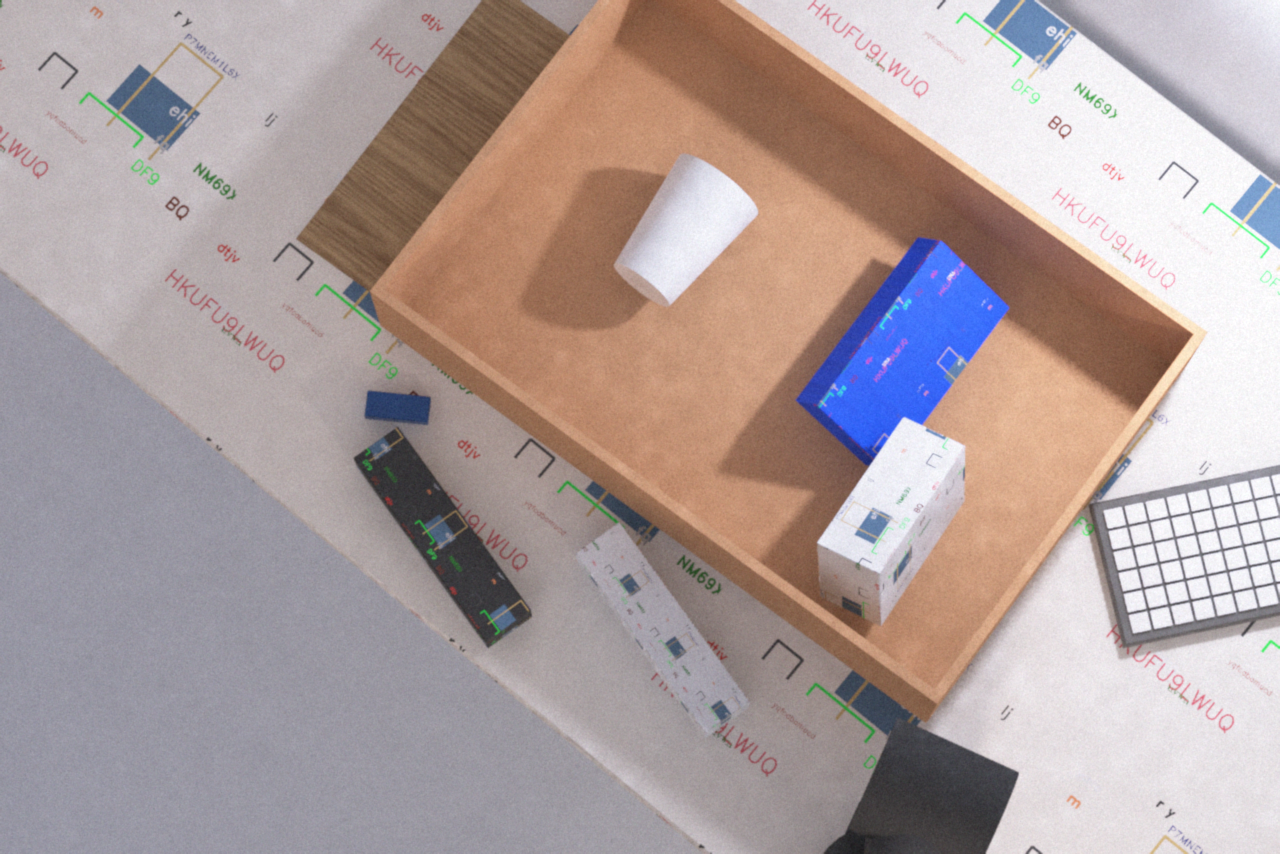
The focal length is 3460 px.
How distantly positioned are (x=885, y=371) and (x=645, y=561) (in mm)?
267

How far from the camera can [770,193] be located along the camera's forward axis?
3.122 meters

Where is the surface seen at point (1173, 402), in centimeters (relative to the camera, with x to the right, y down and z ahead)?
(47.4, -2.2, 308.1)

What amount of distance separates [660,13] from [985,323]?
41.8cm

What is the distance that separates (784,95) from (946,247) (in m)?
0.229

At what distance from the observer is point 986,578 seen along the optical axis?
9.986 ft

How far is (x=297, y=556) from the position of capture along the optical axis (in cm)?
399.9

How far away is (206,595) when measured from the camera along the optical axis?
3989 mm

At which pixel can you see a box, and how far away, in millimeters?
(903,349), 3022 millimeters

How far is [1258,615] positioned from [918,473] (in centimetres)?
33.3

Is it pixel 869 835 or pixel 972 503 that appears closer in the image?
pixel 869 835

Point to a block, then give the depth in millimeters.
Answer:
(397, 407), 3069 millimeters

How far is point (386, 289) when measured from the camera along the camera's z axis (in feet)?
9.811

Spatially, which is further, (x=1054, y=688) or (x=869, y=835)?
(x=1054, y=688)

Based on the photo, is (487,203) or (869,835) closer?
(869,835)

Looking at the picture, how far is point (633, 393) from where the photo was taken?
10.110 ft

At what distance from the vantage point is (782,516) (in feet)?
10.028

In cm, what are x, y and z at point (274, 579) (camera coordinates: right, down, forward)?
(-42.1, 17.6, 399.3)

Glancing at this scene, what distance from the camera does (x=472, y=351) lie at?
121.68 inches
